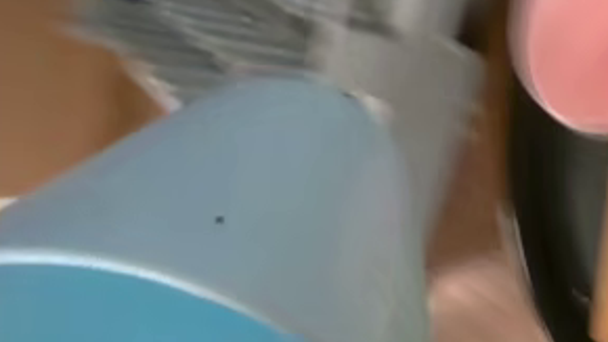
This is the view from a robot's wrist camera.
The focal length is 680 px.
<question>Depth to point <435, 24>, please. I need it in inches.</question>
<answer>That's 15 in.</answer>
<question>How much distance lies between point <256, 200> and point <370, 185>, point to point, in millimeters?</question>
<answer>Around 28 mm.</answer>
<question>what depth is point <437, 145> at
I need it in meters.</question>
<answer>0.39 m.</answer>
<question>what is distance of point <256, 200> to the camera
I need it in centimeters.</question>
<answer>Maybe 9 cm.</answer>
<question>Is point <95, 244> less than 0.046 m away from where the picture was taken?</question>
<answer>Nope.</answer>
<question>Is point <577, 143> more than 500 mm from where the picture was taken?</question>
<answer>Nope.</answer>
